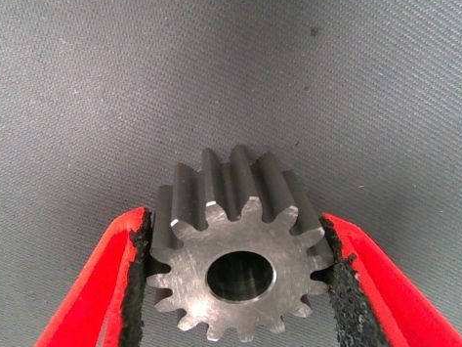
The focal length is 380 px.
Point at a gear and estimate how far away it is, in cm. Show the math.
Position in the image: (238, 234)
Edges: (153, 235), (331, 254)
Apparent size = sqrt((331 - 153)^2 + (254 - 235)^2) = 179 px
Real size ≈ 3.8 cm
Depth = focal length * real size / apparent size = 380 * 3.8 / 179 = 8.1 cm
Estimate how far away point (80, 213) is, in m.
0.102
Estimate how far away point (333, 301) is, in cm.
8.5
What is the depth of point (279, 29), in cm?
8.4
